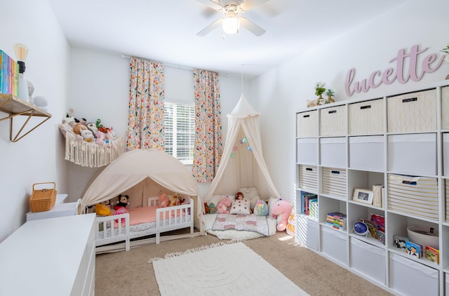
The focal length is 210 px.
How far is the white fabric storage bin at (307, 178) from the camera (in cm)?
298.0
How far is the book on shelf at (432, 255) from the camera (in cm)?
181.0
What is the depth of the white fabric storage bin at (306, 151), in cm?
294.1
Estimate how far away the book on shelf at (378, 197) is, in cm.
218.9
